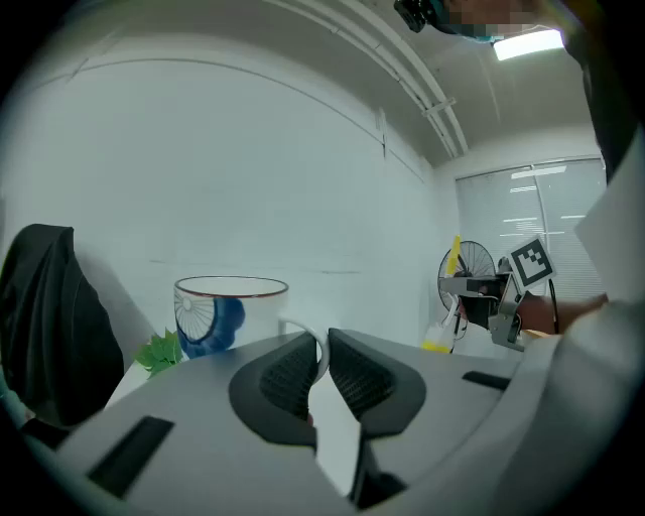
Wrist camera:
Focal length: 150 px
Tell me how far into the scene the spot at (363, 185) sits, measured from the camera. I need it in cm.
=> It's about 94 cm away.
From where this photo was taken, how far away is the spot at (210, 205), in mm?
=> Around 481 mm.
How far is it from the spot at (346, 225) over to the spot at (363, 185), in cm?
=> My estimate is 33 cm.
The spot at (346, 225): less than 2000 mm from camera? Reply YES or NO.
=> YES
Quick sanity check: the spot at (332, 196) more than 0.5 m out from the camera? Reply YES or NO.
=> YES
